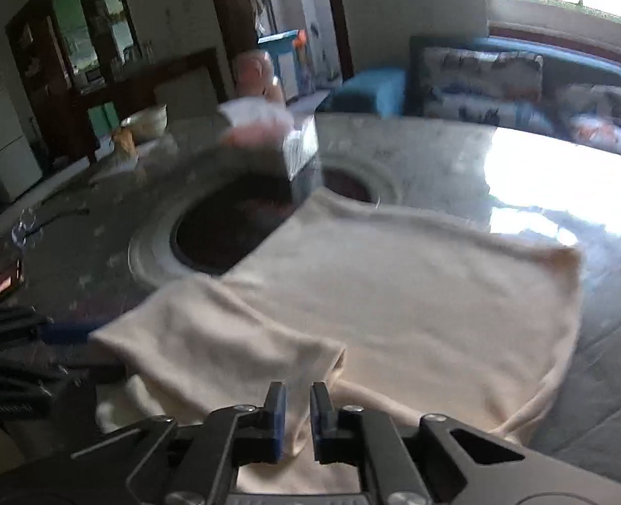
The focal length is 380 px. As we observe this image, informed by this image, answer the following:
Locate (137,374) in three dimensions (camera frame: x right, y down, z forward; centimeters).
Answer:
(-12.0, 8.1, 23.0)

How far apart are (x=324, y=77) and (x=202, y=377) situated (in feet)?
14.73

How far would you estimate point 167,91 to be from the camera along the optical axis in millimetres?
2395

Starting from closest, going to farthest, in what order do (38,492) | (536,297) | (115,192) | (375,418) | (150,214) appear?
(38,492) → (375,418) → (536,297) → (150,214) → (115,192)

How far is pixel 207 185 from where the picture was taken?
517 millimetres

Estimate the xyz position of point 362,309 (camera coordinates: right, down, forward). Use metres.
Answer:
(0.038, 0.041, 0.272)

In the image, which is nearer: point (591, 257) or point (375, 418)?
point (375, 418)

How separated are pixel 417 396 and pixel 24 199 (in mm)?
4450

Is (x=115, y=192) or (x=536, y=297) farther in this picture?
(x=115, y=192)

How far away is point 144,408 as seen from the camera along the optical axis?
21.0 centimetres

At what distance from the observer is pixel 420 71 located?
1.65 meters

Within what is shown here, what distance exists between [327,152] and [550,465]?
0.52 metres

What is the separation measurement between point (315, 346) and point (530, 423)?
0.14 meters

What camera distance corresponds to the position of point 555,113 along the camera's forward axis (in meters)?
1.42

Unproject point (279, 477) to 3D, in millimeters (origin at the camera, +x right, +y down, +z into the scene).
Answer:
(-16, 119, 174)

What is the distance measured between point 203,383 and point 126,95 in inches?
102.00

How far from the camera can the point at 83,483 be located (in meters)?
0.05

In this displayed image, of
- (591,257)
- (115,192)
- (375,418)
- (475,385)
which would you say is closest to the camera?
(375,418)

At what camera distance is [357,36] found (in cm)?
187.6

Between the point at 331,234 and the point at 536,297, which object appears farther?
the point at 331,234

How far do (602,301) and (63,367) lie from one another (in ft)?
1.34

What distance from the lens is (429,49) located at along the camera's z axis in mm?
1601

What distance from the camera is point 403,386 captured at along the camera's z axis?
0.21 m
